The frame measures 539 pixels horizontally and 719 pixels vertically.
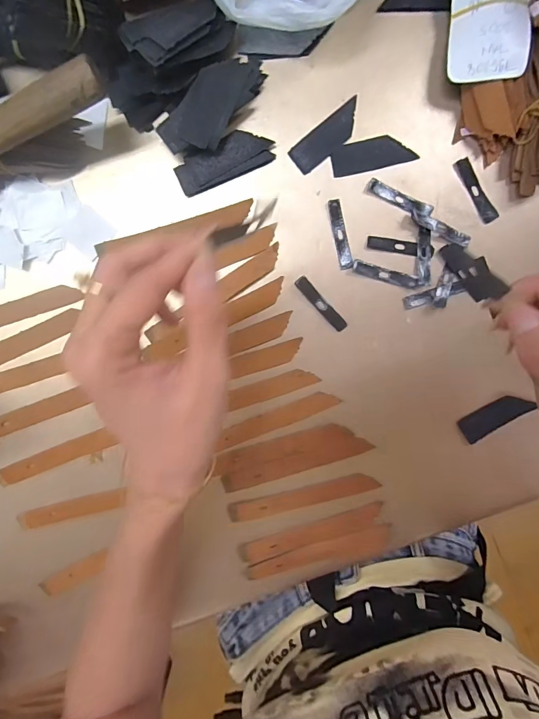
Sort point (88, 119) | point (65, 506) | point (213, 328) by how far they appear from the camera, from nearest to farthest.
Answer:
point (213, 328)
point (88, 119)
point (65, 506)

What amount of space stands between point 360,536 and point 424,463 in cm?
8.3

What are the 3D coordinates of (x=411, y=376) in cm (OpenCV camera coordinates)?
(11.7, 1.3, 31.5)

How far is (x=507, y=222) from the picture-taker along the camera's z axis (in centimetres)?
29.8

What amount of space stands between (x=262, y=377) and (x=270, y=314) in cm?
5.2

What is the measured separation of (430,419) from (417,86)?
0.263 meters

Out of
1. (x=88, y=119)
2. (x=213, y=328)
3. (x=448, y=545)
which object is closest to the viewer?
(x=213, y=328)

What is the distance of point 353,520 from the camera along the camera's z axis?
1.083ft

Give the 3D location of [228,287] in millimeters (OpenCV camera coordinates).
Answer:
(-32, -57, 287)

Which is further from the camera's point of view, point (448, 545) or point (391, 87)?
point (448, 545)

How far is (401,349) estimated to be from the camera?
1.022ft

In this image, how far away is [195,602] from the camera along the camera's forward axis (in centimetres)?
34.0

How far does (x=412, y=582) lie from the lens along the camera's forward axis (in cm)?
36.0

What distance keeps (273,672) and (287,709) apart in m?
0.122

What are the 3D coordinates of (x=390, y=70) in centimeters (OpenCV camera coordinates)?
(9.2, -22.0, 27.5)

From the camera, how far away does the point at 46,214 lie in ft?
0.902

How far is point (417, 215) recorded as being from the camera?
0.937ft

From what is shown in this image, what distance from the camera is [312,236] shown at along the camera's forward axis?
29.2 centimetres

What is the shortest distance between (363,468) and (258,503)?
0.306 feet

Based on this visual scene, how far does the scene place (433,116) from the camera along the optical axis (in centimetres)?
28.1

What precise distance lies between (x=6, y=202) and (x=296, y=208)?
0.733ft

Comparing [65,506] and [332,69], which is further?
[65,506]
